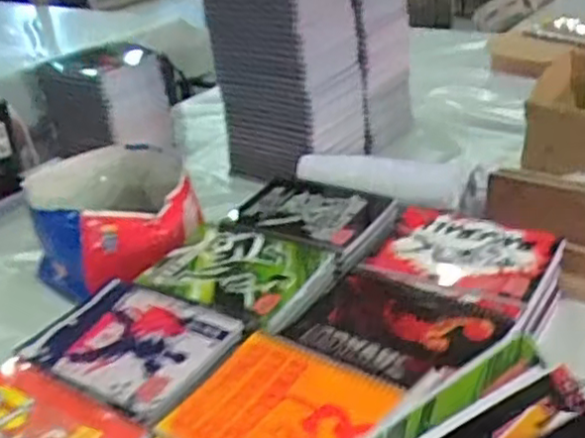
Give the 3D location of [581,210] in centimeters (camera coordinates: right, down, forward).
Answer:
(32.4, -0.9, 78.0)

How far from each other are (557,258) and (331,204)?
26.8 centimetres

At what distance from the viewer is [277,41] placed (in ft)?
2.95

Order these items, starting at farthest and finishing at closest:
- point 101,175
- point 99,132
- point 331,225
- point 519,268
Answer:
point 99,132 → point 101,175 → point 331,225 → point 519,268

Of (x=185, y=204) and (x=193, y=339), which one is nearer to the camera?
(x=193, y=339)

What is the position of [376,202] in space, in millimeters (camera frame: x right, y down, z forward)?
(106, -21, 876)

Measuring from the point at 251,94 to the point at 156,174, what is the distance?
0.608ft

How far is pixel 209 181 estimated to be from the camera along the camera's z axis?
42.48 inches

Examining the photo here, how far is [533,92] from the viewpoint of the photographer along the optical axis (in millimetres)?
1297

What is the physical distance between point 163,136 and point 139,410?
0.68 metres

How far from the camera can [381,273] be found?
29.09 inches

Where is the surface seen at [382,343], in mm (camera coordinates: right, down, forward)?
(84, 116, 646)

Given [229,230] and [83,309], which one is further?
[229,230]

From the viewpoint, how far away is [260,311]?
71.3 centimetres

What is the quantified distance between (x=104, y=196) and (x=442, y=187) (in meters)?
0.46

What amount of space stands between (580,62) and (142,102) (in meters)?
0.76

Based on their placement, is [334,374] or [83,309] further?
[83,309]

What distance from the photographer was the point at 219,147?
4.232 ft

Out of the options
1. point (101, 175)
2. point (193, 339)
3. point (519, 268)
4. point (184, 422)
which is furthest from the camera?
point (101, 175)

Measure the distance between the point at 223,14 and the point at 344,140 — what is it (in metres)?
0.43

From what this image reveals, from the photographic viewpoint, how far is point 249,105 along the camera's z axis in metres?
1.02

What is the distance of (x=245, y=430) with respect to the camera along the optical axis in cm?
56.9

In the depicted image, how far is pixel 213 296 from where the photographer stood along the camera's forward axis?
71.9cm
